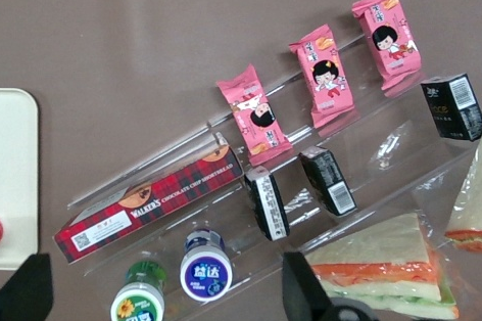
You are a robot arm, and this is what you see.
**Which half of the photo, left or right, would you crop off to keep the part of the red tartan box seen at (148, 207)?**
right

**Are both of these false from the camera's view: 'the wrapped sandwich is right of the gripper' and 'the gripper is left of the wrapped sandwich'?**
no

